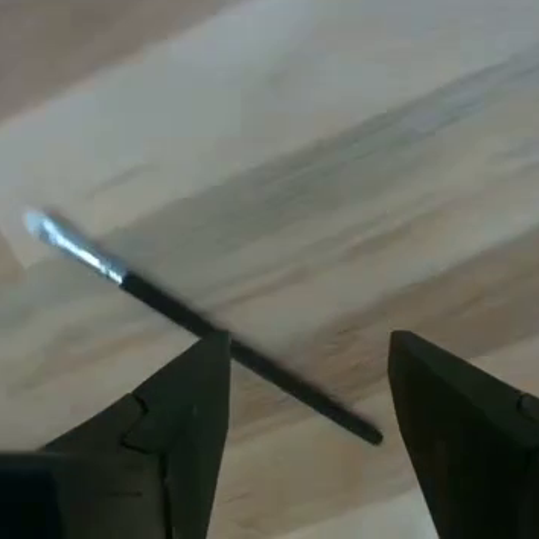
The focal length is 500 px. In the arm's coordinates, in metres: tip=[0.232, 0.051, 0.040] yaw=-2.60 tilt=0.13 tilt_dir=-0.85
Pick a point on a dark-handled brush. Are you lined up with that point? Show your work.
Dark-handled brush: at (49, 229)
Going straight down, the gripper lands at: (303, 290)
Error right in the image ≈ -0.084 m
Error up in the image ≈ 0.020 m
Image right, in the arm's axes = (cos(yaw), sin(yaw)) = (cos(-2.60), sin(-2.60)) = (-0.857, -0.516)
Image up, in the arm's axes = (-sin(yaw), cos(yaw)) = (0.516, -0.857)
Move = error right × image right + error up × image up = -0.084 × (-0.857, -0.516) + 0.020 × (0.516, -0.857) = (0.082, 0.026) m
Target = tip + move = (0.232, 0.051) + (0.082, 0.026) = (0.314, 0.077) m
Distance to move = √(0.082² + 0.026²) = 0.086 m
Lined up (within 0.02 m)? 0.086 ≥ 0.02, so no
